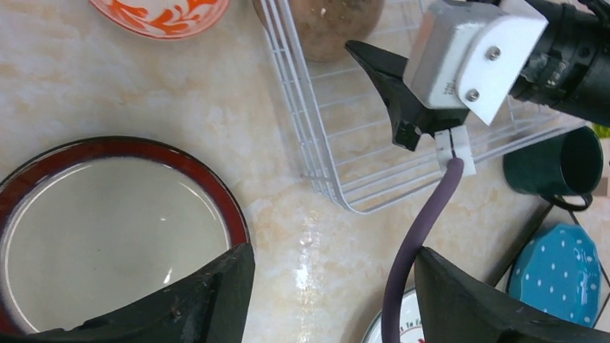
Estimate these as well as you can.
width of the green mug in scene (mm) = 73
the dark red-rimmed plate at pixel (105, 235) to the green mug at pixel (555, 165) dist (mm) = 478
